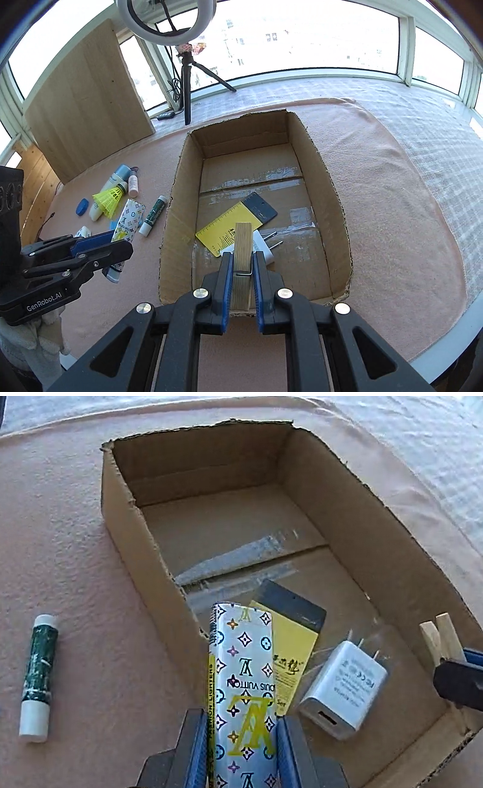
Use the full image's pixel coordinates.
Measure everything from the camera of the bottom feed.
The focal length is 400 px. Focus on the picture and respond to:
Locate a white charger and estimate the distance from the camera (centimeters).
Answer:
[341, 688], 21.6 centimeters

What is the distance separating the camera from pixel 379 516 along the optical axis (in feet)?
0.898

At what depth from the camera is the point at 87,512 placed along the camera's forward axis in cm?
27.9

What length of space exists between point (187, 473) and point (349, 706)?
20.2 centimetres

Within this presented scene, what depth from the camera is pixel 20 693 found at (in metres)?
0.192

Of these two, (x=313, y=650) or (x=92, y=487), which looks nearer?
(x=313, y=650)

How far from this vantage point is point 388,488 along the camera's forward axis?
43.5cm

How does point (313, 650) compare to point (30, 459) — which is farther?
point (30, 459)

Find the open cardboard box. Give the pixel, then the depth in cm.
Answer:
(144, 539), 19.8 cm

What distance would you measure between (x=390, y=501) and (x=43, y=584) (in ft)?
1.190

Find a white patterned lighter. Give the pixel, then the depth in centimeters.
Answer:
(241,695), 12.1 centimeters

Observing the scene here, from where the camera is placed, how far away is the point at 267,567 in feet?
0.962

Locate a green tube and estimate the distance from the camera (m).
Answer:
[38, 675], 0.186 m

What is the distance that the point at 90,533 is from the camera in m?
0.270

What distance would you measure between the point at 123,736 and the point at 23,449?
0.875 feet

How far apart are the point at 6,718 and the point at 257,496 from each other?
25.6cm

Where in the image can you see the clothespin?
(439, 640)

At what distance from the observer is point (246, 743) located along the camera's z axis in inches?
4.40

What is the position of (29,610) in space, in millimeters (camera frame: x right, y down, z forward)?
(-131, 10, 222)

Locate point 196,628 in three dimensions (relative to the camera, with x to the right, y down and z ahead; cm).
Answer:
(-2.0, 1.6, 17.5)

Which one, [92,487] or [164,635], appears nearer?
[164,635]

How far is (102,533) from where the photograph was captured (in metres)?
0.272
